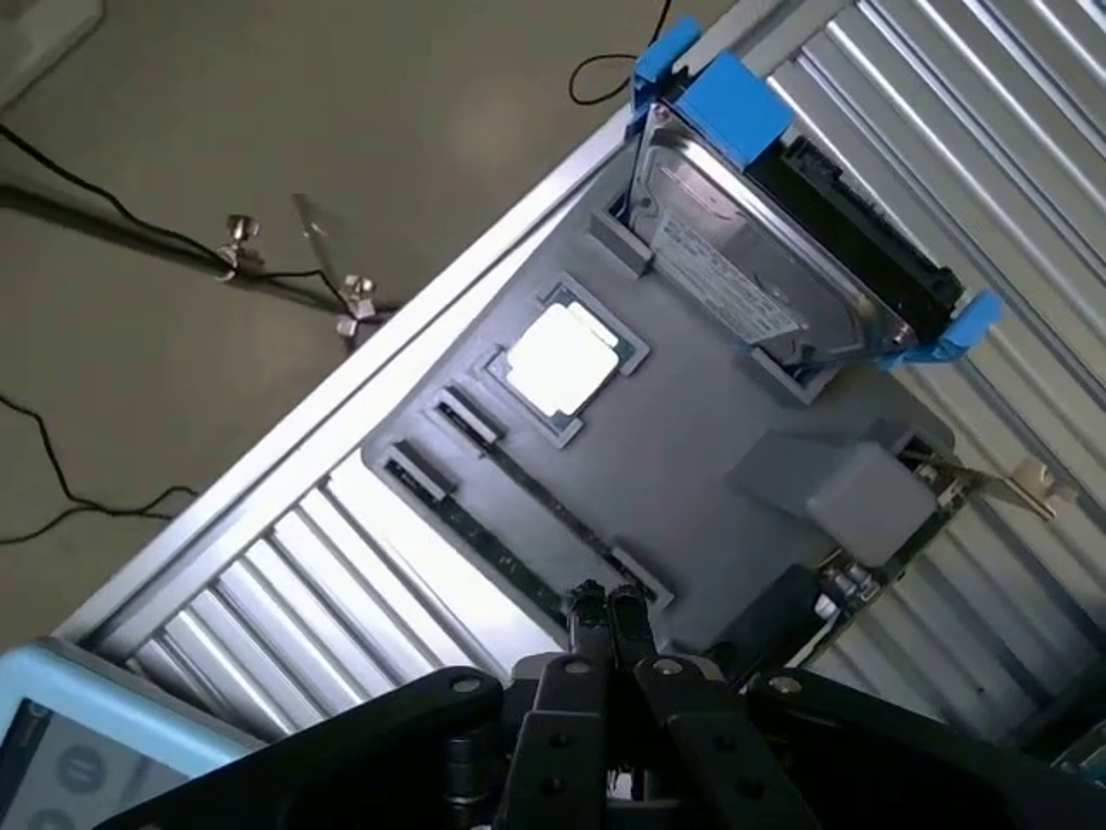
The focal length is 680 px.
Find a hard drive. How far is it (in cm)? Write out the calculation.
Location: (785, 258)
Opposite edges: (644, 128), (896, 349)
Apparent span = sqrt((896 - 644)**2 + (349 - 128)**2) = 335 px
Real span ~ 9.8 cm
Depth = focal length * real span / apparent span = 680 * 9.8 / 335 = 19.9 cm
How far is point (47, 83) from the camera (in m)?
1.25
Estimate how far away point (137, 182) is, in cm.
123.4
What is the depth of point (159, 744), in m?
0.31
